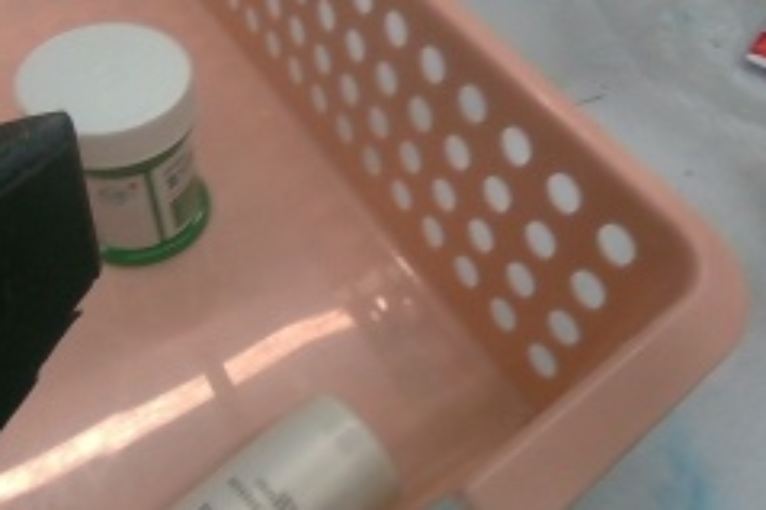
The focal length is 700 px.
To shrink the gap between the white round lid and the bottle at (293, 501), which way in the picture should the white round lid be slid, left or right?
Right
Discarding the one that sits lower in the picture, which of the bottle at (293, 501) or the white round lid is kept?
The white round lid
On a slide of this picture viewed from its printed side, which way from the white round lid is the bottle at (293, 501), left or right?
Right
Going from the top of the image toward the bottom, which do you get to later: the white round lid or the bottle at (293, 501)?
The bottle
